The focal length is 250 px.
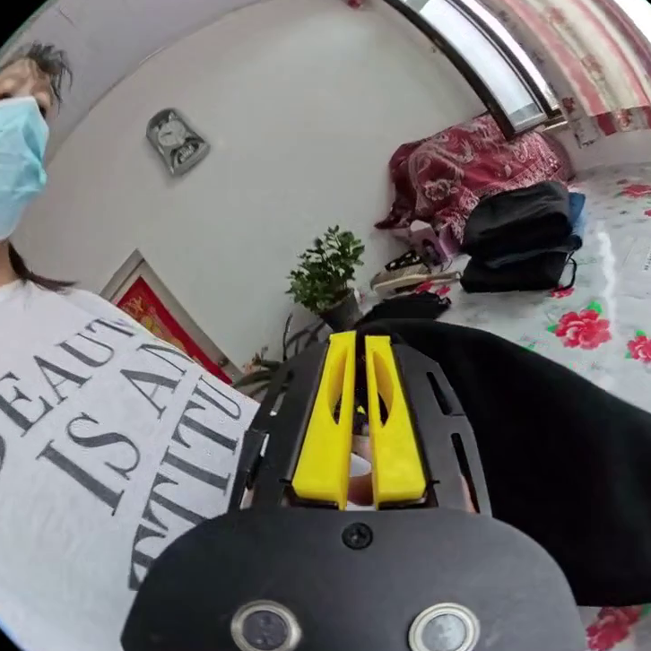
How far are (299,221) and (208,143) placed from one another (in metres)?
0.91

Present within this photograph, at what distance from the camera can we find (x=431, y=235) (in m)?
1.32

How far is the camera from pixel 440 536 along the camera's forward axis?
38 millimetres

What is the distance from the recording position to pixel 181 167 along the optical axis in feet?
4.68

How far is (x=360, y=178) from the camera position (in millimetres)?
1608

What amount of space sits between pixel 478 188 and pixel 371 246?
81.0 cm

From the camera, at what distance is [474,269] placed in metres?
0.85

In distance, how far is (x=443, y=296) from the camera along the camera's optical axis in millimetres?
1030

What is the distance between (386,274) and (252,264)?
0.90 meters

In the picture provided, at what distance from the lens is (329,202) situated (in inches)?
64.21

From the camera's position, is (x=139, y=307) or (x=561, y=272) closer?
(x=561, y=272)

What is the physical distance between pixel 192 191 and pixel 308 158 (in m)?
0.84

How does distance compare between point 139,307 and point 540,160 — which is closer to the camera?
point 540,160

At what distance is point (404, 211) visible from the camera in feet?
5.28

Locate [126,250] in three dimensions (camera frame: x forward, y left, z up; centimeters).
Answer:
(153.4, 150.7, 58.1)

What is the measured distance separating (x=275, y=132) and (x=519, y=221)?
65.39 inches

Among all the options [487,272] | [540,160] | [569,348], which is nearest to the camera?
[569,348]

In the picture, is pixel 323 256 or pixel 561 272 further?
pixel 323 256

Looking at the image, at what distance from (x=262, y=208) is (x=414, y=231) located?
1.01m

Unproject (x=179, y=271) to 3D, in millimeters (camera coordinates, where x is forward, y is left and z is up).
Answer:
(1636, 1051, 397)

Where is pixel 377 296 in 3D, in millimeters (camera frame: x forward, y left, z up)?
(1466, -304, 174)

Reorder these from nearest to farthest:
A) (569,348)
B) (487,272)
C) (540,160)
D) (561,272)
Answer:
(569,348)
(561,272)
(487,272)
(540,160)

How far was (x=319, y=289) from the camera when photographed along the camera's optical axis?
3.894 feet
